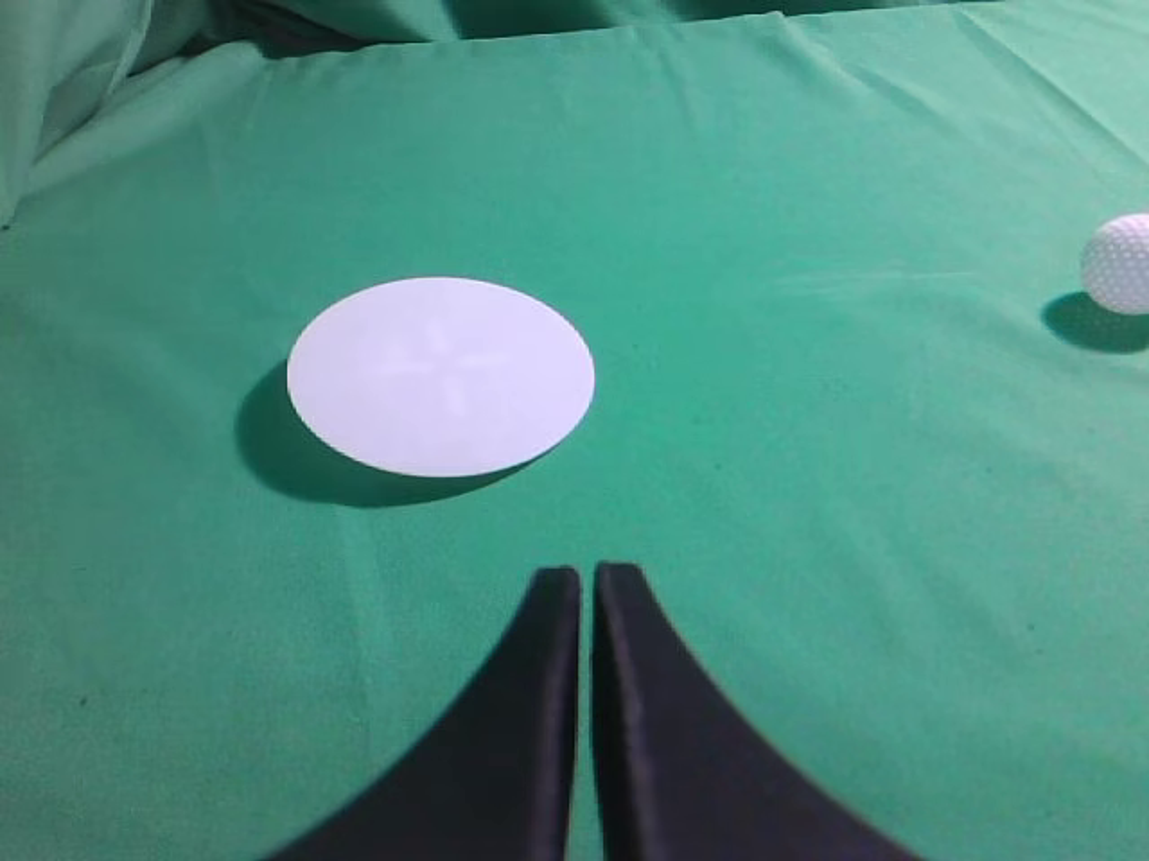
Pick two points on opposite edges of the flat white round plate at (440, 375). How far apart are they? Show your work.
Physical size ≈ 11.7 cm
Opposite edges: (288, 376), (595, 376)
Apparent size = 595 − 288 = 307 px
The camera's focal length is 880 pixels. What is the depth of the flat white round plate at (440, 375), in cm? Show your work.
Distance = focal length × physical size / apparent size = 880 × 11.7 / 307 = 33.5 cm
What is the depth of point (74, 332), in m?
0.385
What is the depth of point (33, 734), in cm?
24.4
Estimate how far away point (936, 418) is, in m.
0.323
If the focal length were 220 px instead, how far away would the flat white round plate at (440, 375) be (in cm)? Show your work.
Distance = focal length × physical size / apparent size = 220 × 11.7 / 307 = 8.4 cm
